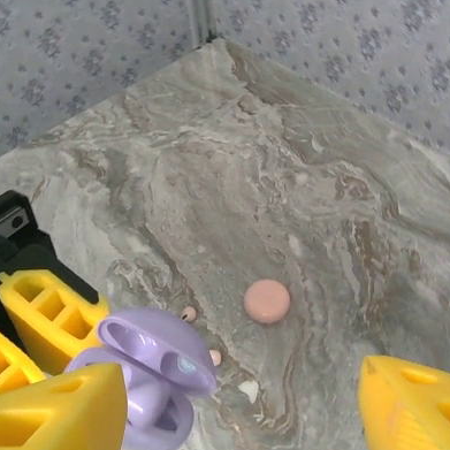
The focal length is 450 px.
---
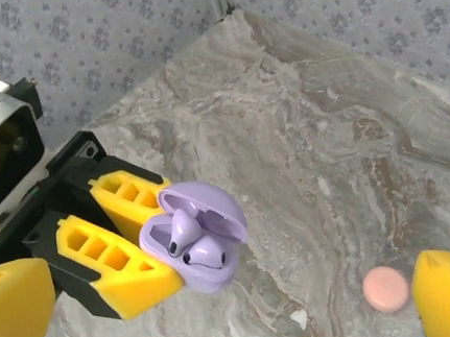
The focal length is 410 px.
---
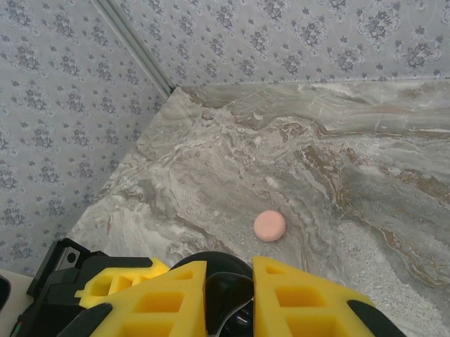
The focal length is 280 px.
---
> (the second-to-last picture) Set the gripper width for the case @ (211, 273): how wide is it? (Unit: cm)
4.1
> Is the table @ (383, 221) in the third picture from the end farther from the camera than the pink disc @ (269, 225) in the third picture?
yes
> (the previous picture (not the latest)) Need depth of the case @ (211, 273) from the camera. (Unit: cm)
18.3
